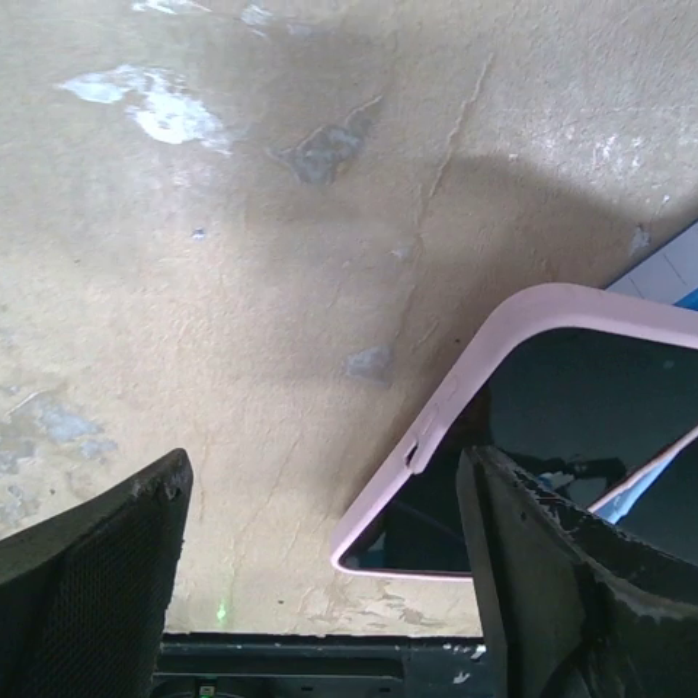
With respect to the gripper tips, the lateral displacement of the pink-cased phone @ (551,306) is 1.9 inches right.
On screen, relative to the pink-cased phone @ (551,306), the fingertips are lower.
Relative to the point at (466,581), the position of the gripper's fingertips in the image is higher.
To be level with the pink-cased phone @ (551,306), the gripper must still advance 0.8 inches.
